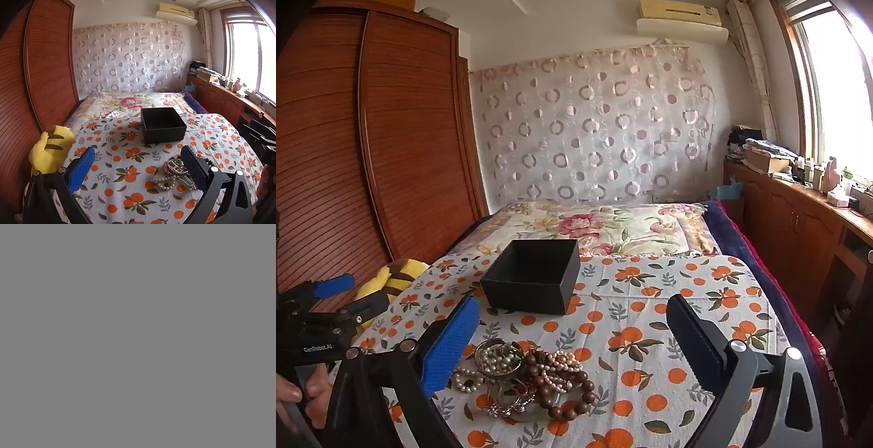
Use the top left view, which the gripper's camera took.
Between point (141, 71) and the bed seen at (131, 101), the lens is nearest to the bed seen at (131, 101).
Looking through the camera, point (124, 89) is about 7.1 ft away.
The nearer to the camera, of point (98, 165) and point (94, 45), is point (98, 165).
Point (80, 91) and point (65, 183) differ in depth, and the closer of them is point (65, 183).
From the look of it, point (129, 90) is 7.2 ft from the camera.
